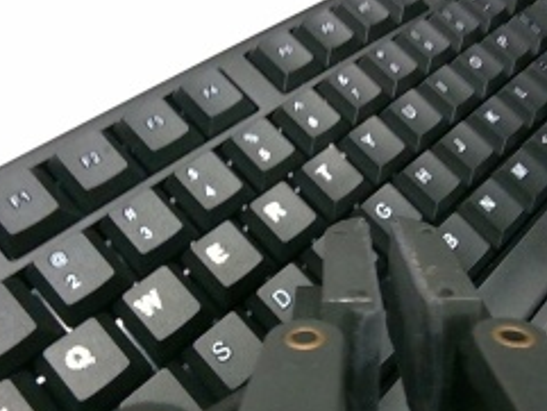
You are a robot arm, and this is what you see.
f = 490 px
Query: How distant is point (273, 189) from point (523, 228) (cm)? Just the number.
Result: 7.8
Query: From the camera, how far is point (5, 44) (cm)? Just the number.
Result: 17.6
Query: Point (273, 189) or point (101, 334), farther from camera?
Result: point (273, 189)
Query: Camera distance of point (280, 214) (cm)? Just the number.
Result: 13.0
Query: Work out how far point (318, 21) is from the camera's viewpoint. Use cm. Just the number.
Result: 16.5
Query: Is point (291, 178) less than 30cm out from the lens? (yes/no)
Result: yes
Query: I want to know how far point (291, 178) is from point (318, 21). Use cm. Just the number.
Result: 6.0
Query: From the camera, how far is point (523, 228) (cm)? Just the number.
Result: 14.4
